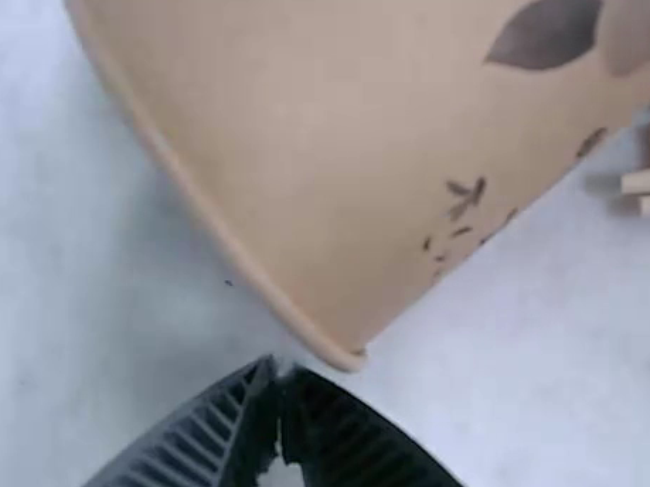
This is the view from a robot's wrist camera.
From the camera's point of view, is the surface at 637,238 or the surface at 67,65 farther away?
surface at 67,65
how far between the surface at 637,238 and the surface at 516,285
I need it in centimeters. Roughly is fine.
2
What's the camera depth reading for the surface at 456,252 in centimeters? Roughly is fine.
9
